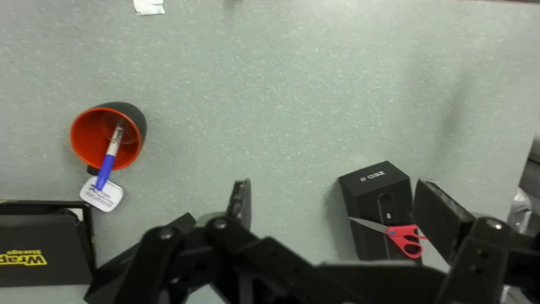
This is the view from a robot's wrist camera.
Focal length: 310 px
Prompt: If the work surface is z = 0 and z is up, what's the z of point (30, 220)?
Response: Relative to the work surface, the height of point (30, 220) is 5.8 centimetres.

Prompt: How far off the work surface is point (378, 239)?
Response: Relative to the work surface, the height of point (378, 239) is 7.9 centimetres.

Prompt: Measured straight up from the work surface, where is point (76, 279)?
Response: Point (76, 279) is 3.4 centimetres above the work surface.

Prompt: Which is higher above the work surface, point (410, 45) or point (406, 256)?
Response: The one that's higher is point (406, 256).

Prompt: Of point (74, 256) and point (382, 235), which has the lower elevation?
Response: Of point (74, 256) and point (382, 235), point (74, 256) is lower.

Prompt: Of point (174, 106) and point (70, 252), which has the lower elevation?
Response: Of point (174, 106) and point (70, 252), point (174, 106) is lower.

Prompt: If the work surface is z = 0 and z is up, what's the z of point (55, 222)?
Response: Measured up from the work surface, point (55, 222) is at 6.2 centimetres.

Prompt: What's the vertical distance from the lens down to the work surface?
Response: The camera is 51.2 centimetres above the work surface.

